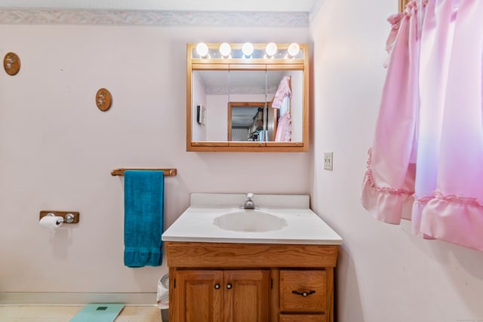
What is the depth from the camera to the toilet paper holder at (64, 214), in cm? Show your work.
Edges: (38, 216), (79, 217)
Physical span across the line of sight ≈ 30.8 cm
Apparent span = √((79 - 38)² + (217 - 216)²) = 41 px
Focal length ≈ 220 px
Depth = focal length × physical span / apparent span = 220 × 30.8 / 41 = 165.3 cm
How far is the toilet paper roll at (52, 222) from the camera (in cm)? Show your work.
Edges: (39, 221), (63, 222)
Physical span across the line of sight ≈ 17.5 cm
Apparent span = √((63 - 39)² + (222 - 221)²) = 24 px
Depth = focal length × physical span / apparent span = 220 × 17.5 / 24 = 160.4 cm
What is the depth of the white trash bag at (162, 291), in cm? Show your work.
Edges: (163, 274), (163, 309)
Physical span across the line of sight ≈ 23.2 cm
Apparent span = 309 - 274 = 35 px
Depth = focal length × physical span / apparent span = 220 × 23.2 / 35 = 145.8 cm
